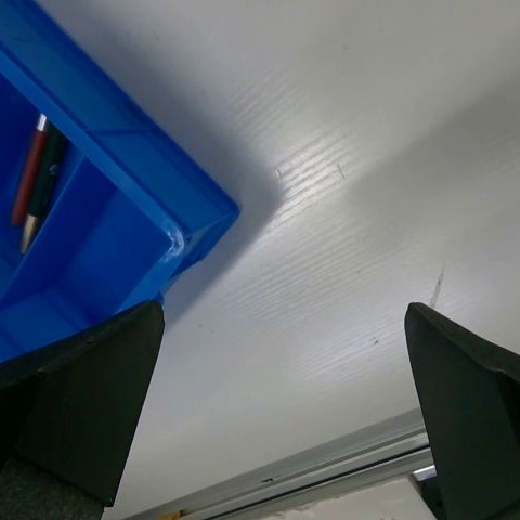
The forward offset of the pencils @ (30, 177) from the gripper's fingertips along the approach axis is 0.176 metres.
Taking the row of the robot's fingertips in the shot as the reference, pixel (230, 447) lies below it.
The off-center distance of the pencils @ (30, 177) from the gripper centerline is 0.204 metres to the left.
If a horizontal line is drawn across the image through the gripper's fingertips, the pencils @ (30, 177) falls above it.
